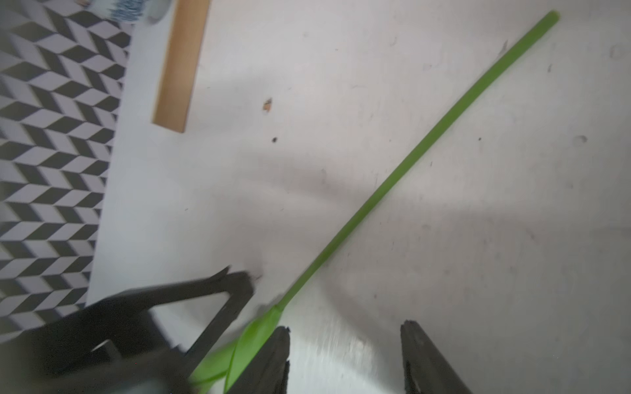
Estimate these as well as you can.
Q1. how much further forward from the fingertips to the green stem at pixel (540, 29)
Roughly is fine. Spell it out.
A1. Five centimetres.

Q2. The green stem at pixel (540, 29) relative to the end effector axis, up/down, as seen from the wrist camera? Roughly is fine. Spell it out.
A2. Up eleven centimetres.

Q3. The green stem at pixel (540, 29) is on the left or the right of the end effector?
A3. Right.

